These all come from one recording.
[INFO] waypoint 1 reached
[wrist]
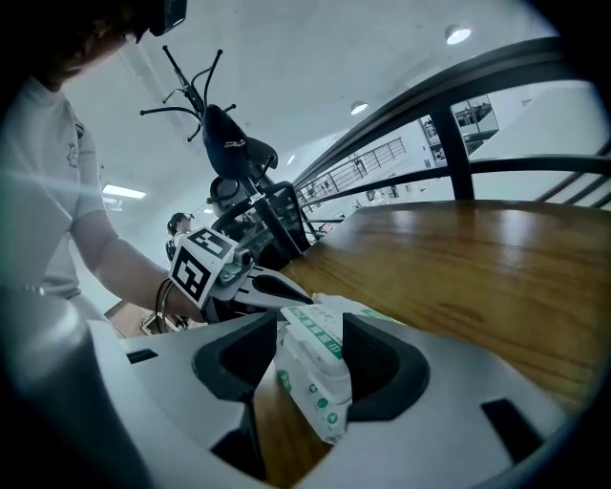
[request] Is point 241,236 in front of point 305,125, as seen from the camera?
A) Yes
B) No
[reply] A
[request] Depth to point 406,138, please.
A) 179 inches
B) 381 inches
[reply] A
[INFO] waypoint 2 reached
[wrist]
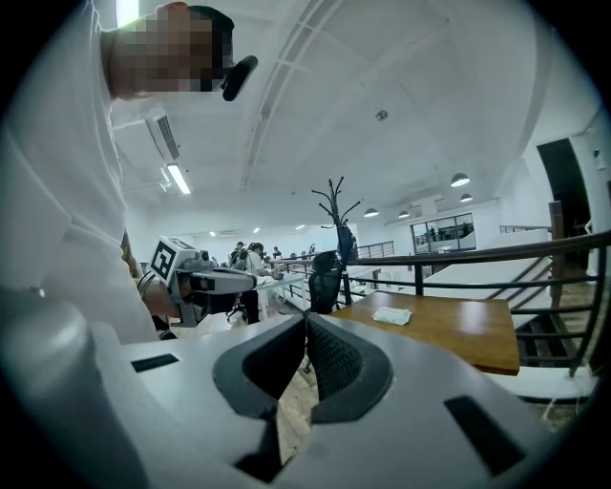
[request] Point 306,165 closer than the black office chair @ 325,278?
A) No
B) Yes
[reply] A
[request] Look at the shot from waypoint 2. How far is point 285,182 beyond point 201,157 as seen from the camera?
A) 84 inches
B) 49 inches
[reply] A
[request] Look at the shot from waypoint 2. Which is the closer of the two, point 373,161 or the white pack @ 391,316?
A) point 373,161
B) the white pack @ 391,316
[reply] B
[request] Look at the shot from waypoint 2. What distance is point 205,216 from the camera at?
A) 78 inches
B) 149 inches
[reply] B
